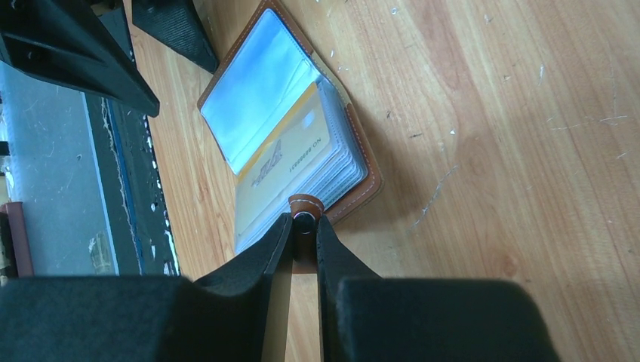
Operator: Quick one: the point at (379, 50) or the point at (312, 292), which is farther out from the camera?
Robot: point at (312, 292)
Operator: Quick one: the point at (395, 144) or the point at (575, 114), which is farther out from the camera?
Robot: point at (395, 144)
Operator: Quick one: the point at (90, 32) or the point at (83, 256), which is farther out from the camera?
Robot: point at (83, 256)
